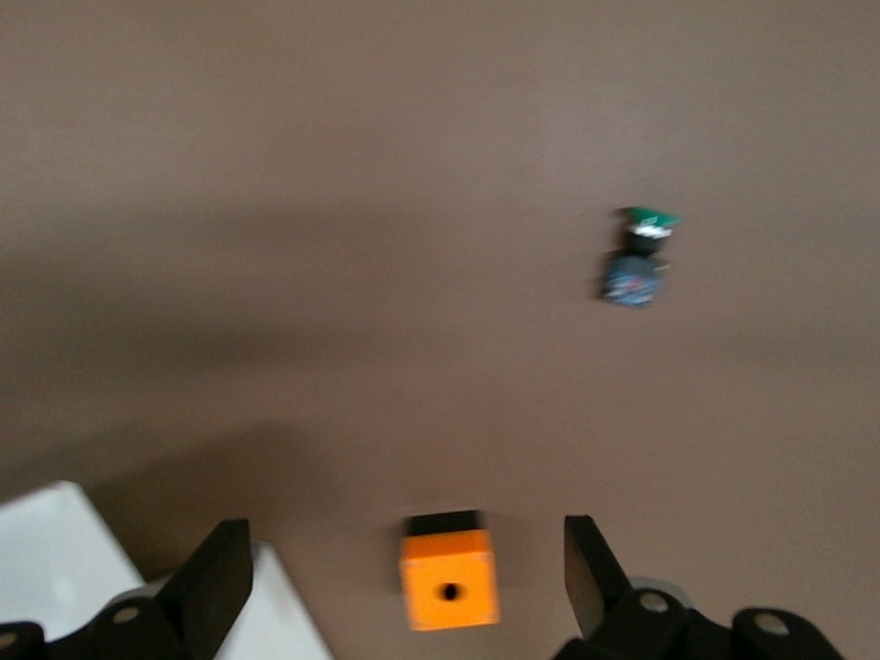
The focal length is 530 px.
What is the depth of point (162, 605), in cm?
11.1
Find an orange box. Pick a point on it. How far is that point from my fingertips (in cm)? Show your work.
Where the fingertips would meet: at (408, 525), depth ~ 16.4 cm
Orange box: at (447, 560), depth ~ 45.9 cm
Forward = object depth - fingertip depth = 45.9 - 16.4 = 29.5 cm
Right of the fingertips ~ 1.5 cm
Down from the fingertips ~ 13.8 cm
Distance = sqrt(forward**2 + right**2 + down**2) = sqrt(29.5**2 + 1.5**2 + 13.8**2) = 32.6 cm
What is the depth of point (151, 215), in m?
0.434
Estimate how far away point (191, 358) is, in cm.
46.7
